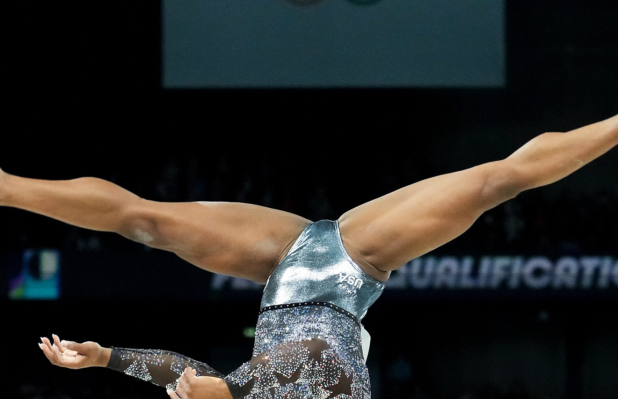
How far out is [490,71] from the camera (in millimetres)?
35263

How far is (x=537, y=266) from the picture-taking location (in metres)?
34.4

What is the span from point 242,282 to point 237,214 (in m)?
22.9

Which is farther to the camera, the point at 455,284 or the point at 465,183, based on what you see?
the point at 455,284

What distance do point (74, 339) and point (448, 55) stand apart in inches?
330

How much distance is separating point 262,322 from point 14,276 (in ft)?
77.5

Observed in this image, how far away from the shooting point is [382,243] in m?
11.2

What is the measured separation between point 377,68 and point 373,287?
24.4m

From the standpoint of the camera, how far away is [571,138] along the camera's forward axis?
1059cm

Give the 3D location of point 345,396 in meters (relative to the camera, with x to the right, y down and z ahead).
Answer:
(0.15, 0.82, 10.07)

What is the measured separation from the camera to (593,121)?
43.1m

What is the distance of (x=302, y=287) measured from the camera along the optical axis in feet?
36.1

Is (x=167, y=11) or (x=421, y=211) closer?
(x=421, y=211)

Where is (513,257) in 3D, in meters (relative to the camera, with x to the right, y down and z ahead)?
(2.91, 0.82, 34.41)

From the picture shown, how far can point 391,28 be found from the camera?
35.5m

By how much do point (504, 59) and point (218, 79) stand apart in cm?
440

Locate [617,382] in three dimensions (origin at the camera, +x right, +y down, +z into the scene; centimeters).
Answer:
(549, 326, 4288)

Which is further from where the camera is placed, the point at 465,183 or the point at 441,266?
the point at 441,266

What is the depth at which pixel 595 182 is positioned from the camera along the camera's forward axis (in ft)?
144

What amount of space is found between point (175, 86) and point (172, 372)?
81.4 ft

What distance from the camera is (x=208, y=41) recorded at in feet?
117
